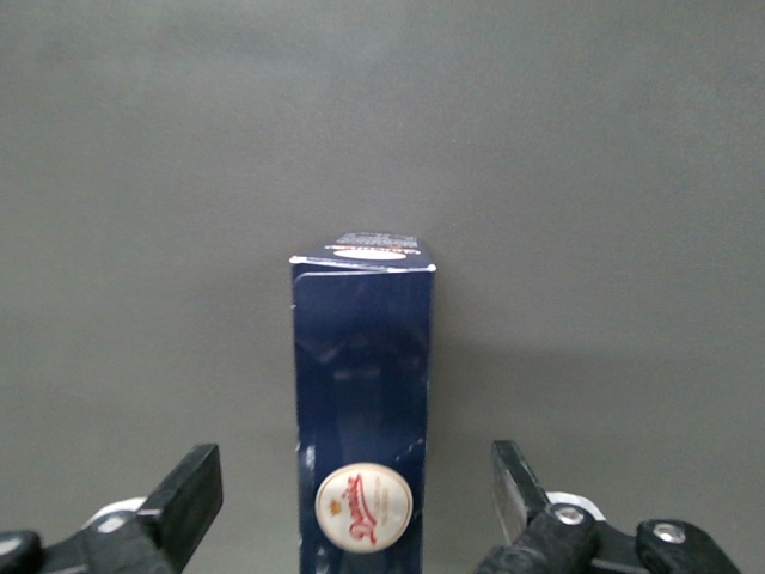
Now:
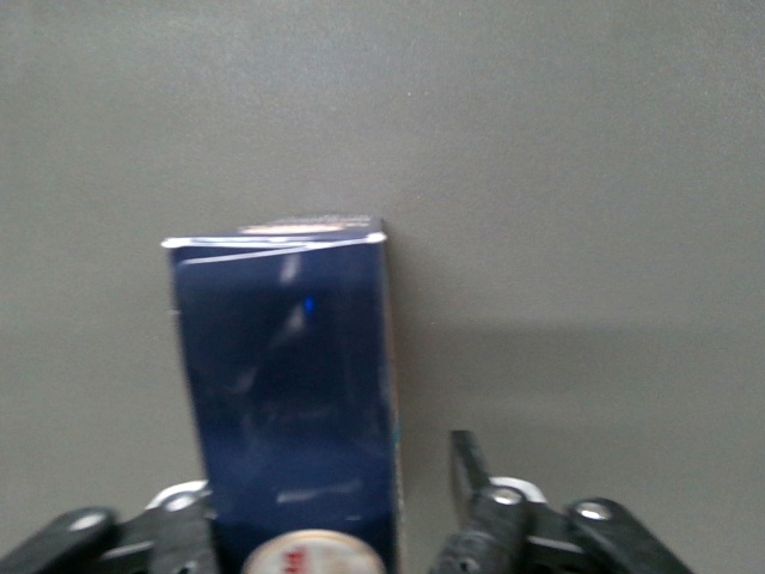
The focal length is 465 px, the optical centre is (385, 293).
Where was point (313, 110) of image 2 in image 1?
[375, 147]
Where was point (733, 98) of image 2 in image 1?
[714, 166]
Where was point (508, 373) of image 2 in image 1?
[515, 376]
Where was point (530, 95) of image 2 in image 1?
[552, 149]
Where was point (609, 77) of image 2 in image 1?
[617, 140]
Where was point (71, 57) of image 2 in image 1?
[181, 89]
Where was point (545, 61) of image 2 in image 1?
[567, 124]
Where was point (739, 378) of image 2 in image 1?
[705, 394]
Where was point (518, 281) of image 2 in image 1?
[530, 300]
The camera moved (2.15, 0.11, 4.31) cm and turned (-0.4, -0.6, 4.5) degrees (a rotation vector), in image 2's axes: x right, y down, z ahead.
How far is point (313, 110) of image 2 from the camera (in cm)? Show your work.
Same point in image 1: (375, 147)
Lens distortion: small
With the camera's turn undone = (375, 147) rotated by (0.4, 0.6, -4.5) degrees = (368, 145)
Disparity in x = 368 - 313 = 55 px
Pixels from centre = 368 - 385 = -17 px
Depth = (focal length * move right - pixels from centre * move ahead) / disparity = (465 * 2.15 - (-17) * 4.31) / 55 = (999.75 - (-73.27)) / 55 = 1073.02 / 55 = 19.5 cm
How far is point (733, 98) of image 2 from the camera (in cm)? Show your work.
Same point in image 1: (714, 166)
Lens distortion: small
With the camera's turn undone = (714, 166) rotated by (0.4, 0.6, -4.5) degrees = (711, 136)
Disparity in y = 136 - 98 = 38 px
Pixels from centre = 136 - 293 = -157 px
Depth = (focal length * move down - pixels from centre * move ahead) / disparity = (465 * 0.11 - (-157) * 4.31) / 38 = (51.15 - (-676.67)) / 38 = 727.82 / 38 = 19.2 cm
